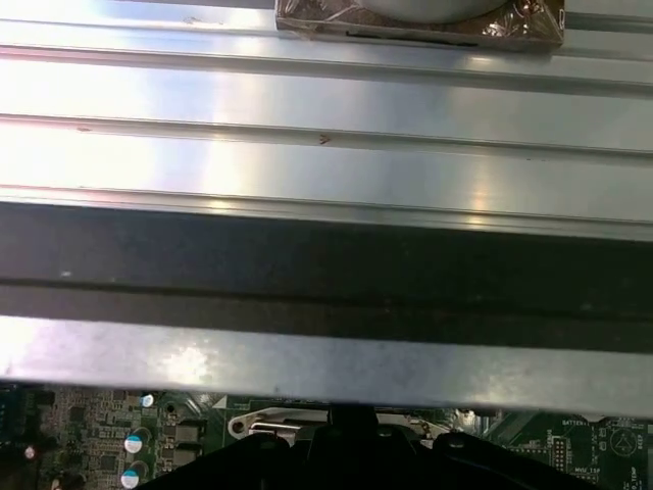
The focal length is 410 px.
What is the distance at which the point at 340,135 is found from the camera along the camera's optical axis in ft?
0.75

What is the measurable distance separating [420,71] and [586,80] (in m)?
0.09

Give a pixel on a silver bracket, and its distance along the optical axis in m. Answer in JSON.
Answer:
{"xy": [270, 423], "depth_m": 0.183}

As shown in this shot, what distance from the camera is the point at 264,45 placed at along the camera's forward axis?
22.8 centimetres

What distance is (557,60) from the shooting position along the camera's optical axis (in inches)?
8.99

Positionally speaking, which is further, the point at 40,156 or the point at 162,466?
the point at 40,156

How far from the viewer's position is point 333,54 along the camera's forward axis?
0.23 m

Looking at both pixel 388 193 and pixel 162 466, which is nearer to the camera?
pixel 162 466

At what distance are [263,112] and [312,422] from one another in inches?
6.40

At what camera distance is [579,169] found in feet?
0.74

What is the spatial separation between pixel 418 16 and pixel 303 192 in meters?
0.11

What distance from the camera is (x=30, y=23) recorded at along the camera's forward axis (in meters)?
0.23

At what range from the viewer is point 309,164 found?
0.23m

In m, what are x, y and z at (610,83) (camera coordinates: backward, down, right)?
(-0.226, -0.094, 0.162)

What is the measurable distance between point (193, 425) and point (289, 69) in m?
0.19

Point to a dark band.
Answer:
(327, 281)

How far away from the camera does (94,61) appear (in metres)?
0.23

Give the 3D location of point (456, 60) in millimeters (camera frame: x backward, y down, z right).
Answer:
(-228, -107, 75)
